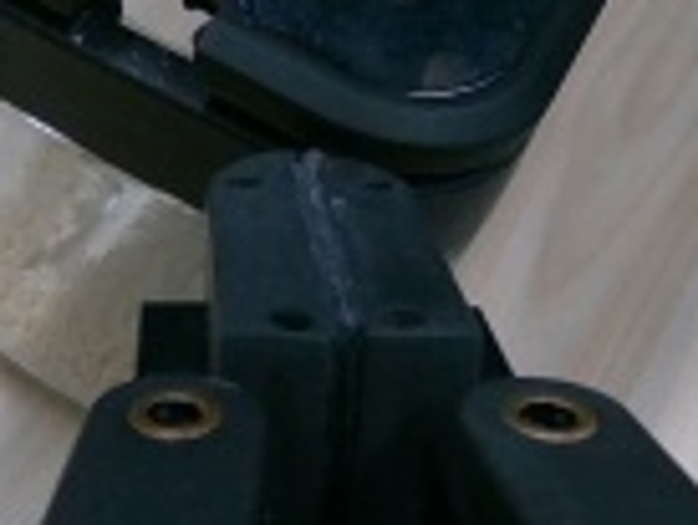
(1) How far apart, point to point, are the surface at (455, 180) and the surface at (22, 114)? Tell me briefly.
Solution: ~52 millimeters
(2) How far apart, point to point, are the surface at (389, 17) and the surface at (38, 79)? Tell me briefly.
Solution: ~38 millimeters
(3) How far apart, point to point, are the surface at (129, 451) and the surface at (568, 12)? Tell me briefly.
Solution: ~73 millimeters
